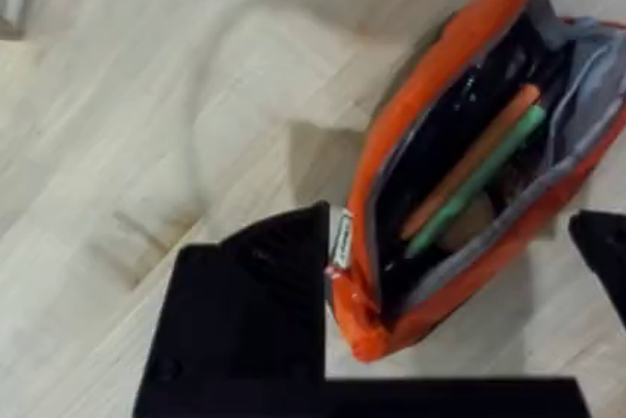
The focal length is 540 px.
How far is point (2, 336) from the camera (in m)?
0.390
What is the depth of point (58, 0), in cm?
34.8
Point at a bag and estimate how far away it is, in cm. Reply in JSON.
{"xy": [567, 64], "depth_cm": 29.8}
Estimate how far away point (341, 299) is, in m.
0.275
